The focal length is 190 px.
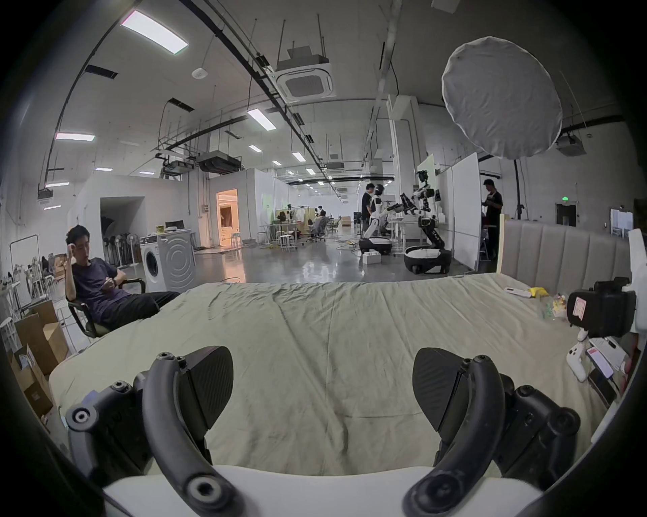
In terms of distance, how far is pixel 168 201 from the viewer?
17.916 feet

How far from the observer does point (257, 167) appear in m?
7.281

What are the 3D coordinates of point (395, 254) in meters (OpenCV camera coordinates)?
(1.522, -0.109, 3.919)

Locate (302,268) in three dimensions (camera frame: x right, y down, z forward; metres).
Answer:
(-0.401, 0.168, 3.540)

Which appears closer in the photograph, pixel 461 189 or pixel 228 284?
pixel 228 284

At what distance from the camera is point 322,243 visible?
6.099 meters

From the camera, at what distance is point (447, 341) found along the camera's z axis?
17.77 inches

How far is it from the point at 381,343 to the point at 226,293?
82.3 cm

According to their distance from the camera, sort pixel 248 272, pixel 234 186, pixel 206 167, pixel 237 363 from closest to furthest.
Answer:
pixel 237 363 → pixel 248 272 → pixel 206 167 → pixel 234 186

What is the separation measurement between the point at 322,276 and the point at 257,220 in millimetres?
4768

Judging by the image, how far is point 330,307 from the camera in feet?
2.470

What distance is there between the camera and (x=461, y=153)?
5348 mm

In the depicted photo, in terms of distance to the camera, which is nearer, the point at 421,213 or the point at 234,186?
the point at 421,213

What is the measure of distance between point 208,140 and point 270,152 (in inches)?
101.83

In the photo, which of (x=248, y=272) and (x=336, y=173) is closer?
(x=248, y=272)

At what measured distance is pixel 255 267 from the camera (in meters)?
3.817

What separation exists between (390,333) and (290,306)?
42.2 cm

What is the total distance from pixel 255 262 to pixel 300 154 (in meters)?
5.178

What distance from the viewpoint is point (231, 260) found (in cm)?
461.6

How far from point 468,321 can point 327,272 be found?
8.858 ft

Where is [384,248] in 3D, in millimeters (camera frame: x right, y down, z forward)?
(1296, -238, 3952)

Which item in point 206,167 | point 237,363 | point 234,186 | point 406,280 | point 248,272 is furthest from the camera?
point 234,186

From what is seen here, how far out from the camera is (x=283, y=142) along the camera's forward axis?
660.5 centimetres
